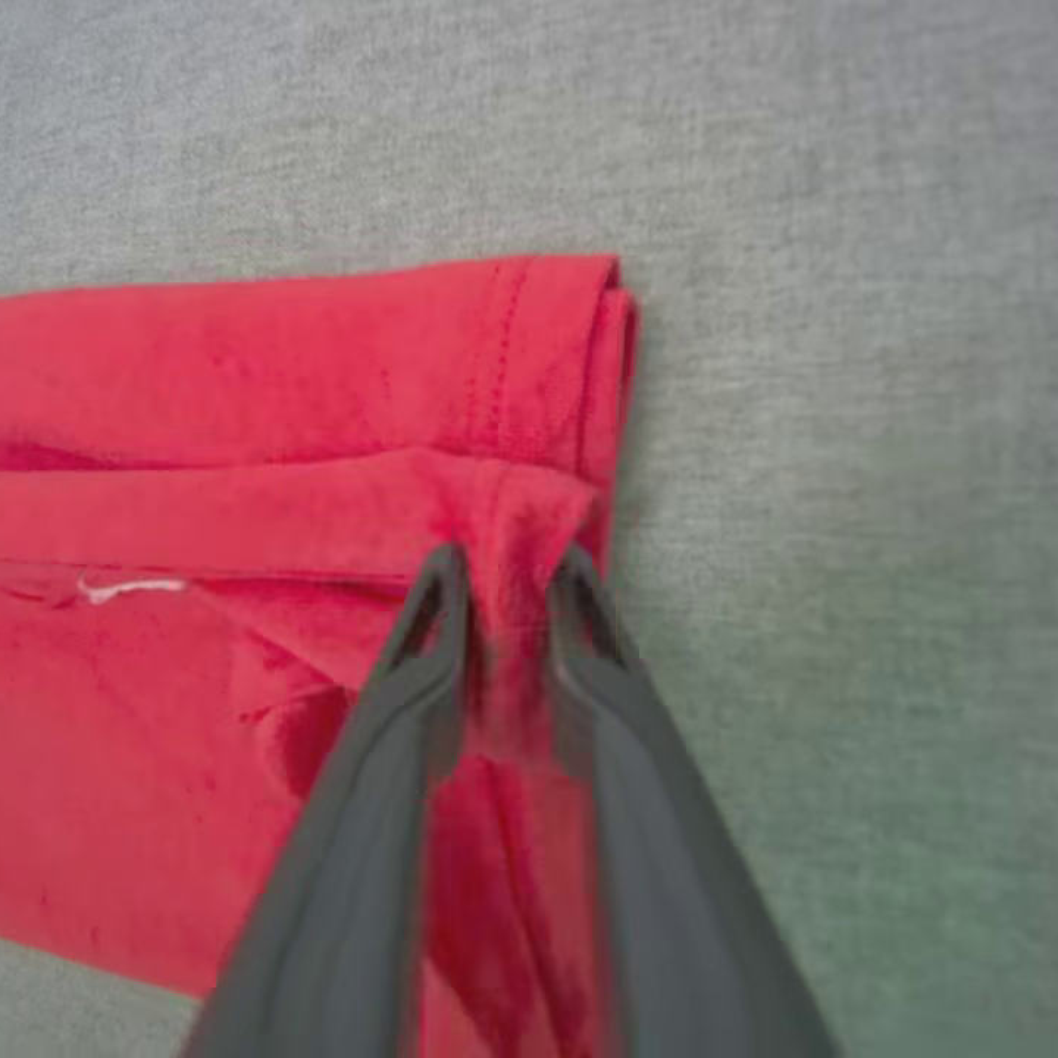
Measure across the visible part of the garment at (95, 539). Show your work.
Actual span ≈ 14.0 cm
Endpoints: (95, 290), (95, 964)
Span in the image = 964 - 290 = 674 px
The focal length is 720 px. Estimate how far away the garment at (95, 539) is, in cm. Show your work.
Distance from the camera = focal length * actual span / span in the image = 720 * 14.0 / 674 = 15.0 cm
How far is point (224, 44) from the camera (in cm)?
15.7
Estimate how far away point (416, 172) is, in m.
0.134
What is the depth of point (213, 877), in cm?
13.0
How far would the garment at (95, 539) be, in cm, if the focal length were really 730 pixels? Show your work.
Distance from the camera = focal length * actual span / span in the image = 730 * 14.0 / 674 = 15.2 cm
